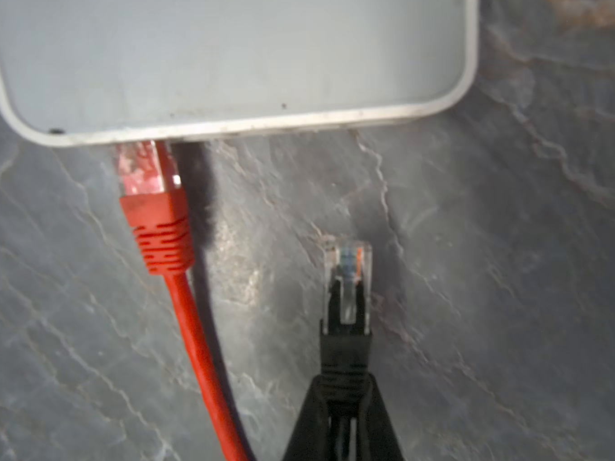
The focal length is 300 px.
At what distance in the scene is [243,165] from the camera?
0.09 metres

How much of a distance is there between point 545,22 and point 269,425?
146 mm

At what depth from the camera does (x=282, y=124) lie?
0.07 metres

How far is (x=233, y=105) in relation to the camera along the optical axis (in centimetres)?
6.8

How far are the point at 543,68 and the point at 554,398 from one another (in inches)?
4.05

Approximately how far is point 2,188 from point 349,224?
0.342ft

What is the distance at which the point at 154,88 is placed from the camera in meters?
0.07

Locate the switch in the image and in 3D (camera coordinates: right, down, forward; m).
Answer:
[220, 38], at (-0.018, -0.038, 0.065)

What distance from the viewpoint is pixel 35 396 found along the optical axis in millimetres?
117

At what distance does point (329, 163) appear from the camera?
90 millimetres

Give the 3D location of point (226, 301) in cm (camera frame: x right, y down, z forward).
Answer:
(-2.5, 2.1, 10.3)

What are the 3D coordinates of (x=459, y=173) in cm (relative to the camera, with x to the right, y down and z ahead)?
(4.6, -1.6, 8.6)

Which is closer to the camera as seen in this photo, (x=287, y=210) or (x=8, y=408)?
(x=287, y=210)

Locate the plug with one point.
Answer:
(347,277)

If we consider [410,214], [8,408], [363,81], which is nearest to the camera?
[363,81]

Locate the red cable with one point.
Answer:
(157, 211)

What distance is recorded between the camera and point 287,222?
95 mm

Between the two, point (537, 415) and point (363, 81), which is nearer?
point (363, 81)

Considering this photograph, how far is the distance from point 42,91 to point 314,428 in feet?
0.31

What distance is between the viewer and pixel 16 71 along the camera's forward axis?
73 millimetres
